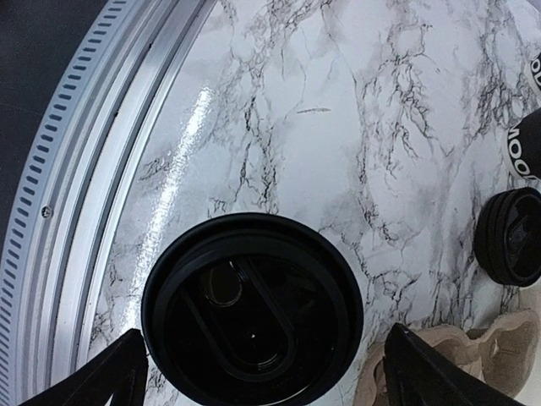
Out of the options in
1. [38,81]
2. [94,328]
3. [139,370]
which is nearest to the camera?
[139,370]

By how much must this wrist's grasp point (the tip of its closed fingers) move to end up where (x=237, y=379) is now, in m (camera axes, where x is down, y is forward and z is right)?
(0.018, 0.006, -0.011)

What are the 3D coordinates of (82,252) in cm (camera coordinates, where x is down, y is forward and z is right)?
(4.4, 21.3, -15.4)

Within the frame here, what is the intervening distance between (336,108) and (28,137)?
0.297 meters

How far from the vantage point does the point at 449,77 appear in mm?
246

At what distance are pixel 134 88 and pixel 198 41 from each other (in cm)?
7.2

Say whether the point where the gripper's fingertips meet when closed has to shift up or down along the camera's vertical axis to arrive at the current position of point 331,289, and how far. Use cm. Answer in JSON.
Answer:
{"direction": "up", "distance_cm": 2.0}

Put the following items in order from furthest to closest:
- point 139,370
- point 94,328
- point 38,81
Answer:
1. point 38,81
2. point 94,328
3. point 139,370

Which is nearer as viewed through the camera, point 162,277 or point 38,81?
point 162,277

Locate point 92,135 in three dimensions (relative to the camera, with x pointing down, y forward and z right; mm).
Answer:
(-58, 224, -151)

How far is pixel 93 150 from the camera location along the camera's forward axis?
222 millimetres

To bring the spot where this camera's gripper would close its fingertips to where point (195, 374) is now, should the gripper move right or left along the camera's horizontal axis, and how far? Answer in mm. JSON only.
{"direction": "left", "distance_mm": 28}

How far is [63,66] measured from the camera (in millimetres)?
229

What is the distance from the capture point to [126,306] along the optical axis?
0.208 metres

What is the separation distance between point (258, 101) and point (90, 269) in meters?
0.200

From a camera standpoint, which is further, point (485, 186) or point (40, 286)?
point (485, 186)

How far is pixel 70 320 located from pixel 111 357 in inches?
7.63

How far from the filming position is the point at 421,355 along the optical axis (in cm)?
6.9

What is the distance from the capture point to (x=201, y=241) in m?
0.103

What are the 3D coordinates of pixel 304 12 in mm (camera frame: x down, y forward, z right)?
(-186, 244, 40)

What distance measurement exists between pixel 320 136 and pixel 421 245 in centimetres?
12.8

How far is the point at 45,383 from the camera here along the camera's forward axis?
195 mm

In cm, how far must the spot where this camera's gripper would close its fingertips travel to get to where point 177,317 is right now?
3.5

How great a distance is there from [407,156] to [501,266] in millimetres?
128

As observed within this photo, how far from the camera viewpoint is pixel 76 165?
22.0cm

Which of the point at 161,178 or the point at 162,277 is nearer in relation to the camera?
the point at 162,277

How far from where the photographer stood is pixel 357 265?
221 mm
